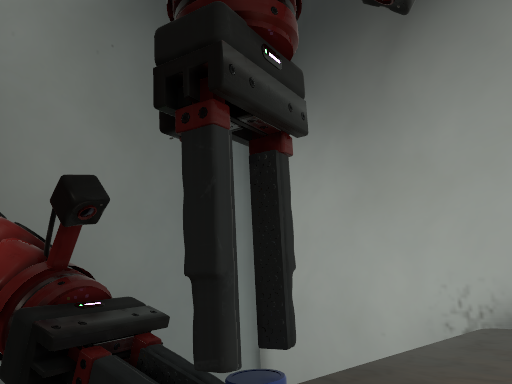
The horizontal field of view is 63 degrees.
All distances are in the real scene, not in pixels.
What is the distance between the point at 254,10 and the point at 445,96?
0.520 metres

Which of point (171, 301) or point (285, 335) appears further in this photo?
point (171, 301)

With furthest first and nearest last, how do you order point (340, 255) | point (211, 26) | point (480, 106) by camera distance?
point (340, 255)
point (480, 106)
point (211, 26)

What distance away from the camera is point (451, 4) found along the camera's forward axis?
2.030ft

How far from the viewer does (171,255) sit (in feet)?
2.683

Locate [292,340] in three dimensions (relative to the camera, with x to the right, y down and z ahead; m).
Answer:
(0.018, 0.072, 0.202)

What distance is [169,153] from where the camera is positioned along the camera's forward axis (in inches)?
33.64

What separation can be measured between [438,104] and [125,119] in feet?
1.837

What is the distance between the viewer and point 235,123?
207 millimetres

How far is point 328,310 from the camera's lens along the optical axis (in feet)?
2.507

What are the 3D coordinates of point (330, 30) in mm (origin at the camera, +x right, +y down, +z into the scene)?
(145, -315, 809)

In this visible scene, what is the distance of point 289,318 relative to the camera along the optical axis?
0.203m

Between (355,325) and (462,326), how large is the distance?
7.34 inches

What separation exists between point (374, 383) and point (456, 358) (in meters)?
0.114

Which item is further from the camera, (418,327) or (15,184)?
(15,184)

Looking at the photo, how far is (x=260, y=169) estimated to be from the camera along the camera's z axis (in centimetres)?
22.0

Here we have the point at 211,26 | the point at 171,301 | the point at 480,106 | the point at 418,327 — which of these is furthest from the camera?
the point at 171,301

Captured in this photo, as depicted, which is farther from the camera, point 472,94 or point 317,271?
point 317,271

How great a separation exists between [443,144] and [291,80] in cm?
47.3

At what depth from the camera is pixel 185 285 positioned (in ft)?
2.707

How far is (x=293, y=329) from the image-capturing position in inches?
8.03

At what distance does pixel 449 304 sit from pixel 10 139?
725 millimetres

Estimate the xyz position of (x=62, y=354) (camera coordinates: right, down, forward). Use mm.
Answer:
(-103, 86, 220)
